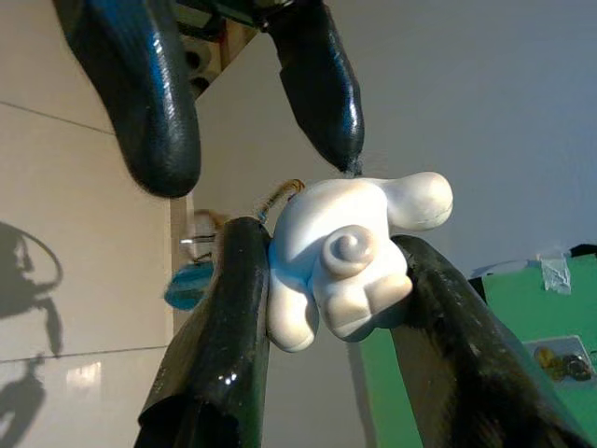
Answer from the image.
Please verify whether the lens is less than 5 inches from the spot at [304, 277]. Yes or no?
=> yes
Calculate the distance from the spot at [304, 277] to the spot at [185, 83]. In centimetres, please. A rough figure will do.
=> Just about 5 centimetres.
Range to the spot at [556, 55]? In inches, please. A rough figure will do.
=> That's 17 inches.
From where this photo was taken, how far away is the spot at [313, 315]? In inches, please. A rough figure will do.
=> Roughly 3 inches.
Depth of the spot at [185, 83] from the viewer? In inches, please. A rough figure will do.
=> 3 inches from the camera.
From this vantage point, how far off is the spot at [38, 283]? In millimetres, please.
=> Its depth is about 809 millimetres.
